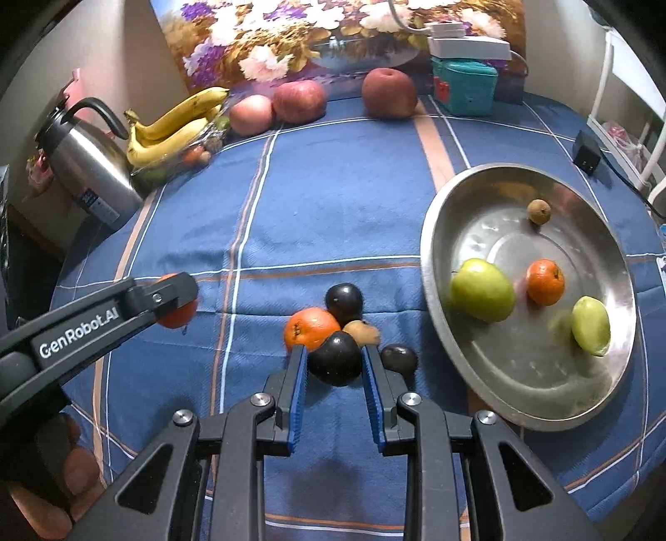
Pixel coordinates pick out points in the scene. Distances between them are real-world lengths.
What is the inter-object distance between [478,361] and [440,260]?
3.14 inches

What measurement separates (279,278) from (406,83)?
11.26 inches

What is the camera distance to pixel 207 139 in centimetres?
29.4

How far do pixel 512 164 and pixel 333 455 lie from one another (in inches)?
11.71

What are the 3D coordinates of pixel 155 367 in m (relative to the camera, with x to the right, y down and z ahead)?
(-0.183, 0.084, 0.209)

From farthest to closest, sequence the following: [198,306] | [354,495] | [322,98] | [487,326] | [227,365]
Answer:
[322,98] → [198,306] → [227,365] → [487,326] → [354,495]

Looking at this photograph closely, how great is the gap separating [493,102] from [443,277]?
0.369m

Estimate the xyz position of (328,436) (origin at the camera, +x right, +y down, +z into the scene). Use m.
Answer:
(-0.003, 0.107, 0.159)

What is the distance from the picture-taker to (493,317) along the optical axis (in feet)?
0.488

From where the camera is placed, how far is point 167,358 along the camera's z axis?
210 millimetres

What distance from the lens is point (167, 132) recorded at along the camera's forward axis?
0.982ft

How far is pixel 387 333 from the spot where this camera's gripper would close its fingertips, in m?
0.066

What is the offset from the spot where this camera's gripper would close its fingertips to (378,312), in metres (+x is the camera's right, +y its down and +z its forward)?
(0.034, -0.017, 0.060)

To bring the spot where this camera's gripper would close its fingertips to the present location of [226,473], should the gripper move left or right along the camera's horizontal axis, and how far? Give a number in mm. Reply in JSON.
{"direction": "left", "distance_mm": 27}

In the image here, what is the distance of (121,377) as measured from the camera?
213 millimetres

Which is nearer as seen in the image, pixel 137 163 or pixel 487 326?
pixel 487 326

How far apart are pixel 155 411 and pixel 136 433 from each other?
4.9 centimetres

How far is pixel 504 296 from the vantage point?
14.1cm

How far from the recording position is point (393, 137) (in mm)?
265

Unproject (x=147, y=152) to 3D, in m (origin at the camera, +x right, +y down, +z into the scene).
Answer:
(-0.294, -0.213, 0.288)

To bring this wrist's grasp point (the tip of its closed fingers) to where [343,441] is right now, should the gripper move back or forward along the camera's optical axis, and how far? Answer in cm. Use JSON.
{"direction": "forward", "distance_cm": 2.6}

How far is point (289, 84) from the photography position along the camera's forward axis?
0.280 m

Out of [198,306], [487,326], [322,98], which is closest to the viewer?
[487,326]

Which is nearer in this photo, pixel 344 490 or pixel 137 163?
pixel 344 490

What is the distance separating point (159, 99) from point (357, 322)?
0.512m

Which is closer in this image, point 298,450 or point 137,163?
point 298,450

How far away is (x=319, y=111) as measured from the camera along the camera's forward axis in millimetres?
303
